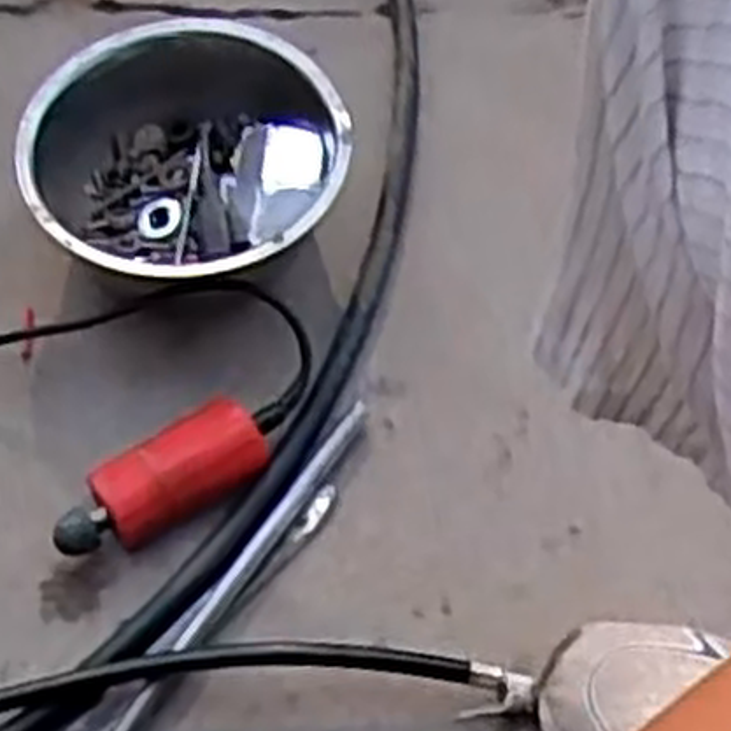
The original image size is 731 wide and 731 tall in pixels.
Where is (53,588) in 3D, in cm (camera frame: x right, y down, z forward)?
(-15.9, 11.3, 70.2)

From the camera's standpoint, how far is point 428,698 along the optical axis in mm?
677

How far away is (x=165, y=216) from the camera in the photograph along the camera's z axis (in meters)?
0.802

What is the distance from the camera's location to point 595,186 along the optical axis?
470mm

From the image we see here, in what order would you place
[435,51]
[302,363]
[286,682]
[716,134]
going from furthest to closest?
[435,51], [302,363], [286,682], [716,134]

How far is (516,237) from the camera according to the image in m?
0.842

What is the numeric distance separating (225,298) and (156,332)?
4.4 centimetres

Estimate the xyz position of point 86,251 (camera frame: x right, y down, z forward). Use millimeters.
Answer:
(-145, -59, 710)

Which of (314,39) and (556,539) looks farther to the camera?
(314,39)

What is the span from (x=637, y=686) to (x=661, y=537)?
0.103 m

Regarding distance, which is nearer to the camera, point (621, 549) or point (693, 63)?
point (693, 63)

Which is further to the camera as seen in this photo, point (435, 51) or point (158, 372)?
point (435, 51)

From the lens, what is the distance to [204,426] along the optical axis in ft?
2.337

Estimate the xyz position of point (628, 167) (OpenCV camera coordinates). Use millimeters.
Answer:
(72, -54, 385)

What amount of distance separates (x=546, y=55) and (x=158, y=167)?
269mm

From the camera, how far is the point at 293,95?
0.832m

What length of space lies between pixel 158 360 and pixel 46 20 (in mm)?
278

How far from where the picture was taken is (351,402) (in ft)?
2.493

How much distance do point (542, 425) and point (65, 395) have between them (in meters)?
0.261

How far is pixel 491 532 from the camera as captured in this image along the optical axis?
728mm

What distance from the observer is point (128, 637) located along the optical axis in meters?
0.675

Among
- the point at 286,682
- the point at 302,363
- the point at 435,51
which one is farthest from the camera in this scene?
the point at 435,51

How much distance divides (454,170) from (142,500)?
297mm
